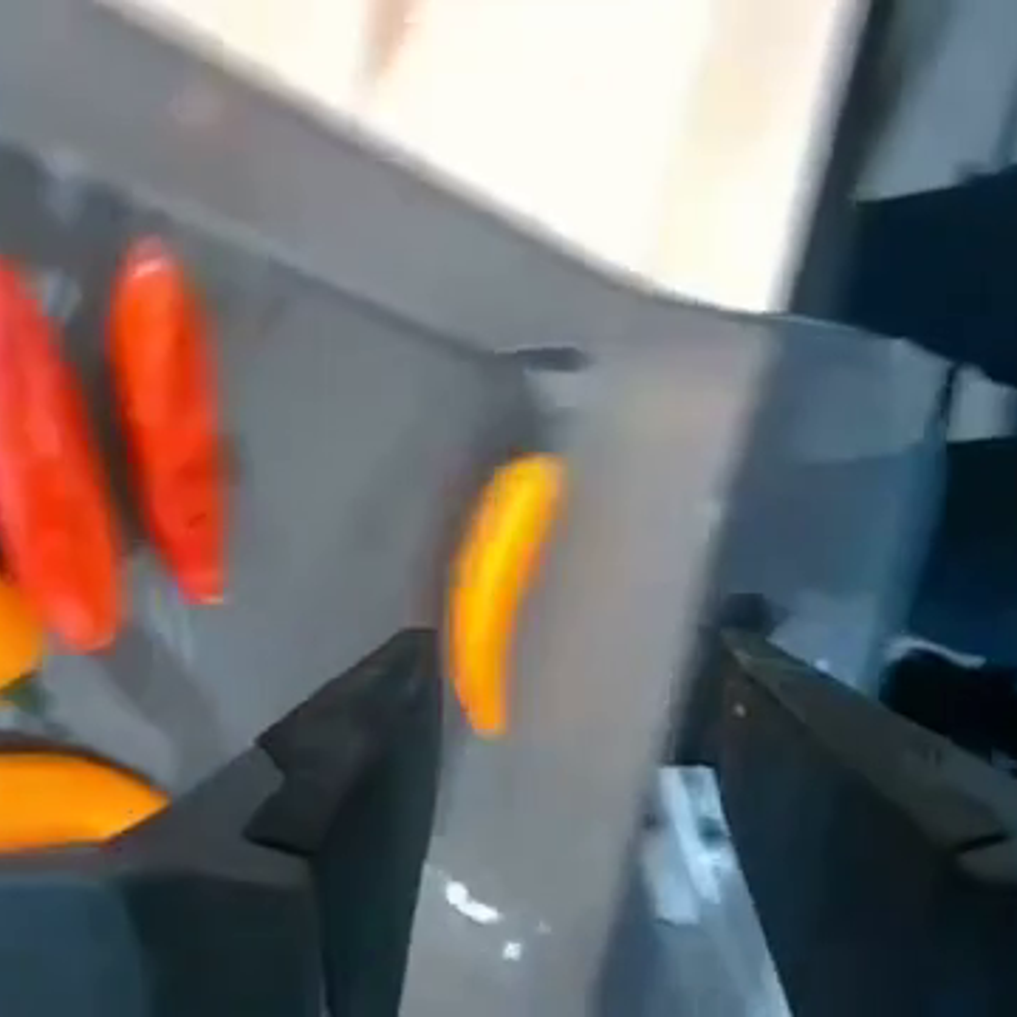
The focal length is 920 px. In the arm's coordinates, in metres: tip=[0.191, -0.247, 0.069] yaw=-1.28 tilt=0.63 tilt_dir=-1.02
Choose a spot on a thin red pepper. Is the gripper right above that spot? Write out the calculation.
Thin red pepper: at (38, 453)
Spot straight below the gripper: (310, 549)
Gap right in the image ≈ -0.047 m
Gap up in the image ≈ 0.024 m
Image right, in the arm's axes = (cos(yaw), sin(yaw)) = (cos(-1.28), sin(-1.28)) = (0.287, -0.958)
Image up, in the arm's axes = (-sin(yaw), cos(yaw)) = (0.958, 0.287)
Move = gap right × image right + gap up × image up = -0.047 × (0.287, -0.958) + 0.024 × (0.958, 0.287) = (0.010, 0.052) m
New position = tip + move = (0.191, -0.247) + (0.010, 0.052) = (0.201, -0.195) m
Length of the move = √(0.010² + 0.052²) = 0.053 m
Lined up (within 0.02 m)? 0.053 ≥ 0.02, so no
